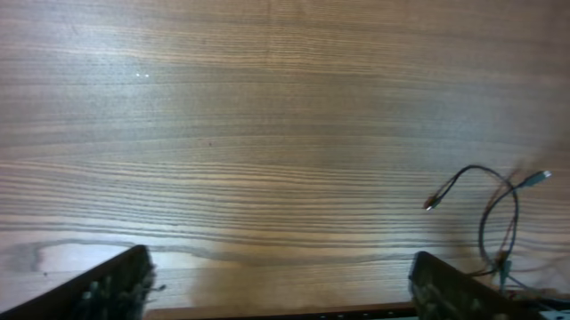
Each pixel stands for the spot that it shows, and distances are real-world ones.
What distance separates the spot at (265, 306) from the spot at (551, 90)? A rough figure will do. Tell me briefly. Approximately 51 cm.
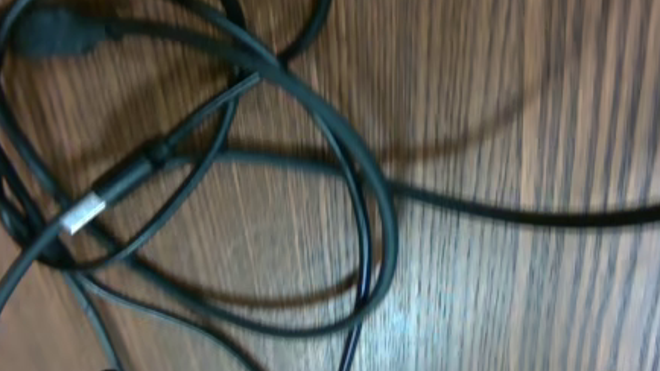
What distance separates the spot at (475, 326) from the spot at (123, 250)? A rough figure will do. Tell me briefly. Approximately 11 cm.
